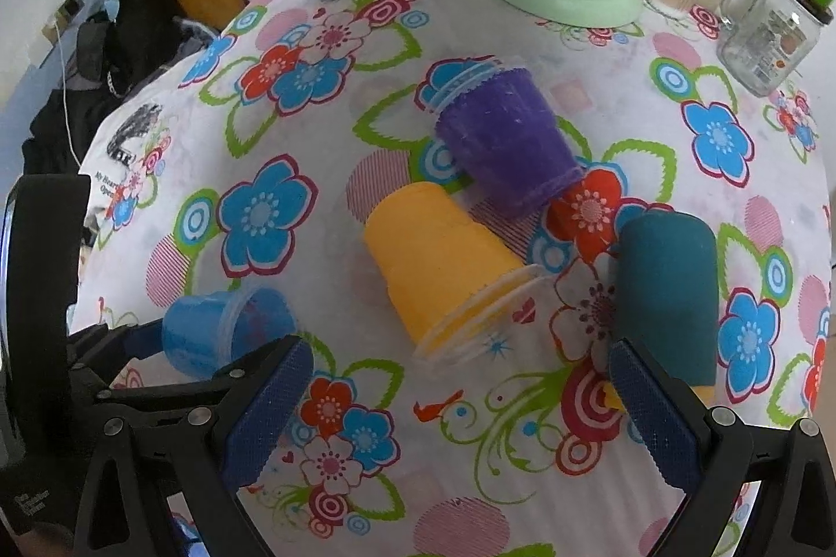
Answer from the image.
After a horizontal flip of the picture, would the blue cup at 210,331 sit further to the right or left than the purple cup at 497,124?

Right

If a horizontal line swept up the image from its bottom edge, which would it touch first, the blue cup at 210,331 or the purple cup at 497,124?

The blue cup

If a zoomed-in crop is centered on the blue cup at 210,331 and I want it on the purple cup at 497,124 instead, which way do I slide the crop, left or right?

Right

